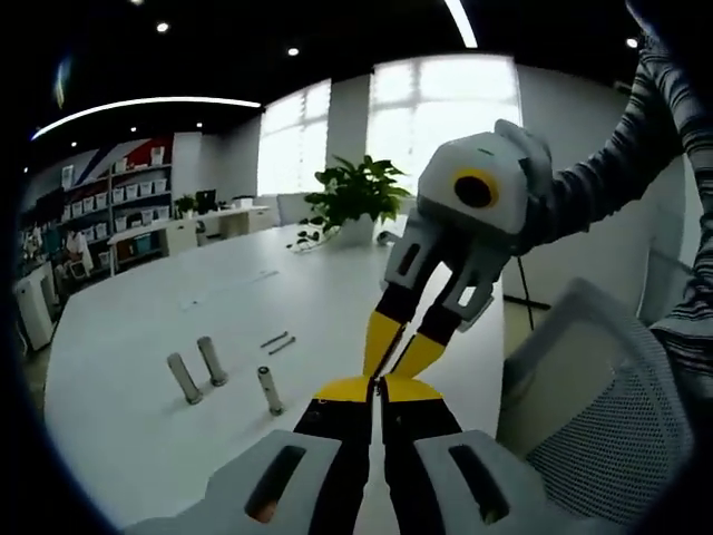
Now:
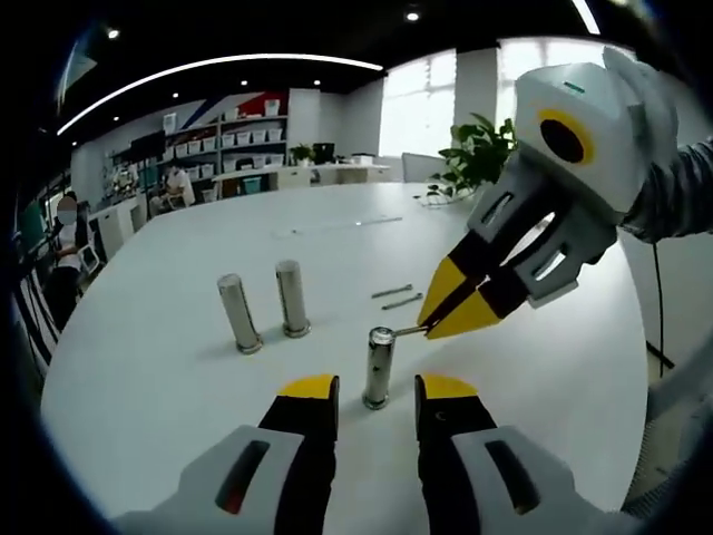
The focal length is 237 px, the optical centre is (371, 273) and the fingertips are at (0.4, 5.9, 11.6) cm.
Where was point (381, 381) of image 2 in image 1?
[274, 397]
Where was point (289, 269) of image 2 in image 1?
[206, 343]
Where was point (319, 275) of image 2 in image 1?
[224, 336]
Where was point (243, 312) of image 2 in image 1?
[186, 376]
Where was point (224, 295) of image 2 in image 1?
[172, 367]
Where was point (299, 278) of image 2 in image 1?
[211, 344]
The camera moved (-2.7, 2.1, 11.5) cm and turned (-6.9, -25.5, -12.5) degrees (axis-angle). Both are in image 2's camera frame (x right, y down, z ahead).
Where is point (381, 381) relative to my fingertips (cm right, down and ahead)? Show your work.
In image 1: (274, 397)
Lens distortion: too large to triangulate
Depth ~ 12.6 cm
Right of the camera ~ 0.6 cm
Down from the camera ~ 6.2 cm
Offset = (right, down, depth) - fingertips = (0.6, 6.2, 12.6) - (0.4, 5.9, 11.6) = (0.2, 0.3, 1.0) cm
Would the fingertips close on that exact spot? maybe
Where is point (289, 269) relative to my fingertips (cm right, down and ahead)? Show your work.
In image 1: (206, 343)
Lens distortion: too large to triangulate
Depth ~ 17.1 cm
Right of the camera ~ -6.2 cm
Down from the camera ~ -0.3 cm
Offset = (right, down, depth) - fingertips = (-6.2, -0.3, 17.1) - (0.4, 5.9, 11.6) = (-6.6, -6.2, 5.5) cm
Would the fingertips close on that exact spot? no
